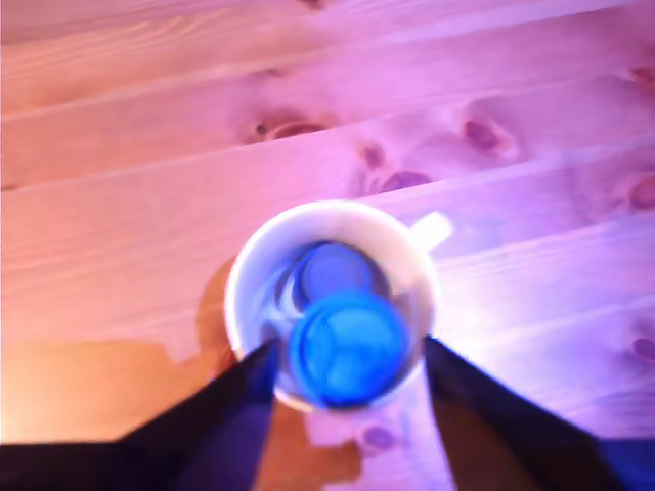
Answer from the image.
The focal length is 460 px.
Prompt: What is the depth value of the spot at (161, 391)? A rough figure will do. Write numbers in words.
Response: twenty-five centimetres

Prompt: How much distance separates the camera from the spot at (90, 122)? A rough figure will do. Write numbers in words.
Response: twenty-eight centimetres

Prompt: At what distance from the camera does the spot at (290, 459) appear? A rough figure will do. Write numbers in words.
Response: twenty-four centimetres

Prompt: distance from camera to the spot at (529, 192)? A rough figure will do. Write numbers in words.
Response: twenty-eight centimetres

Prompt: At what distance from the camera does the spot at (30, 147) appear? A rough figure will do. Write numbers in words.
Response: twenty-seven centimetres

